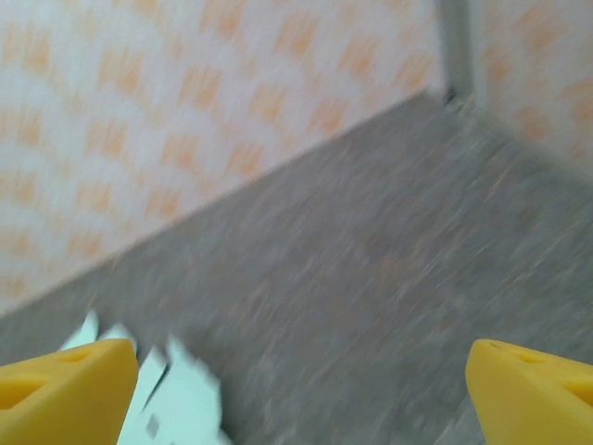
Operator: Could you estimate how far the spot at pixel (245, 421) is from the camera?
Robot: Approx. 319 millimeters.
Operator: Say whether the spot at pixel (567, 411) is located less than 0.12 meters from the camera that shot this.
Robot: Yes.
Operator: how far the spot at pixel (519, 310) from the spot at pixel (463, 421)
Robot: Approx. 101 millimeters.
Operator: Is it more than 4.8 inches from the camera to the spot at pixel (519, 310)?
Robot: Yes.
